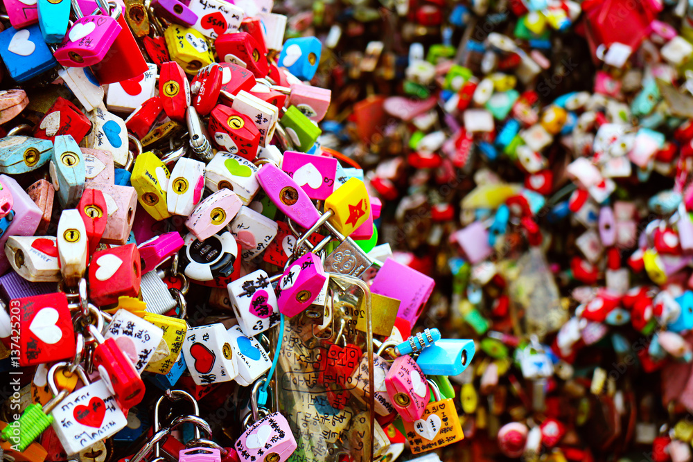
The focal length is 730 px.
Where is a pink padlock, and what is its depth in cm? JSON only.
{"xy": [407, 388], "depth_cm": 38.2}
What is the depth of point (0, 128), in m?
0.37
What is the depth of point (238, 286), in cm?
38.6
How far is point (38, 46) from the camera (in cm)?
36.6
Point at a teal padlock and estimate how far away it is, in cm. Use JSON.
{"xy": [67, 170], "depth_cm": 35.3}
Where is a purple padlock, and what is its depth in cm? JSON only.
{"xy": [403, 291], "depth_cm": 44.6}
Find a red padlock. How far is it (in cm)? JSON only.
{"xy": [117, 370], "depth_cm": 32.6}
